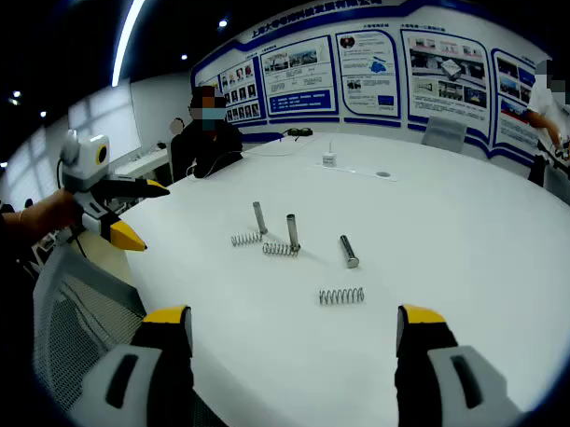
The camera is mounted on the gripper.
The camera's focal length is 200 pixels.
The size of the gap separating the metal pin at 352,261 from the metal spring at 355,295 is 3.3 cm.
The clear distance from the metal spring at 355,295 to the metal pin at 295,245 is 8.5 cm.
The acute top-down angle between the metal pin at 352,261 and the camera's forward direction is 5 degrees.
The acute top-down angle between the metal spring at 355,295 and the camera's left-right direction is 4 degrees.
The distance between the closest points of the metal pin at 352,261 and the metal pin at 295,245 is 5.9 cm.
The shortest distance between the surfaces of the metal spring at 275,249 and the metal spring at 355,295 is 7.9 cm.
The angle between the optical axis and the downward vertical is 59 degrees.
